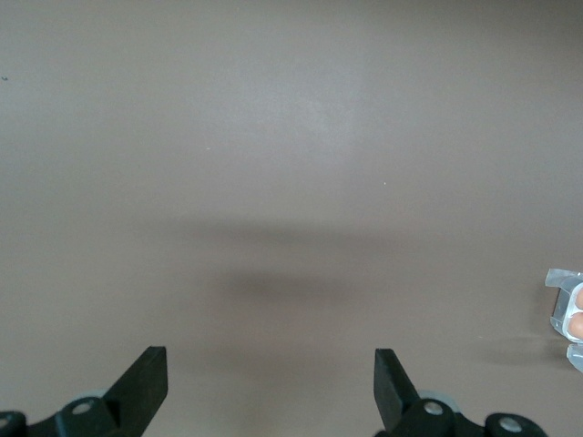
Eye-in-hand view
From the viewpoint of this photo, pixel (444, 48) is 50.7 centimeters away.
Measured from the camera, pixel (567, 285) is 56.3 centimeters away.
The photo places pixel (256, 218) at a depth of 55.1 centimeters.
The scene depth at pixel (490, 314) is 58.1 centimeters.
